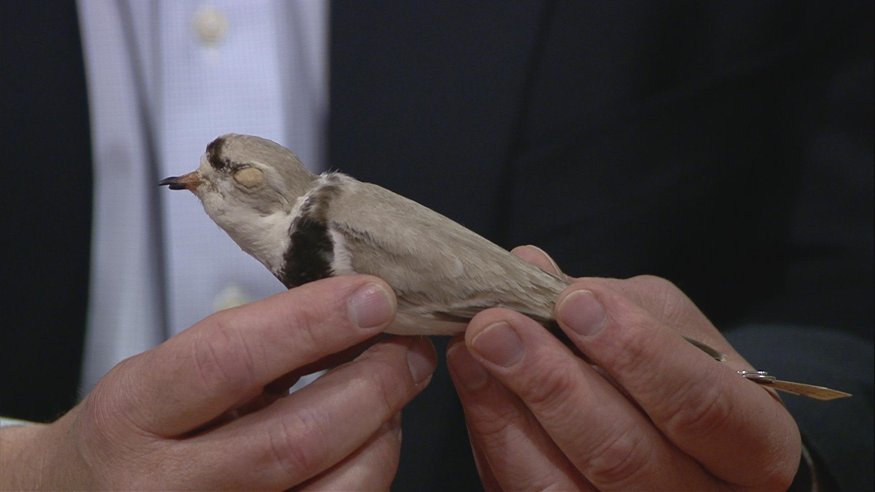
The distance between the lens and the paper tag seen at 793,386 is 201mm.
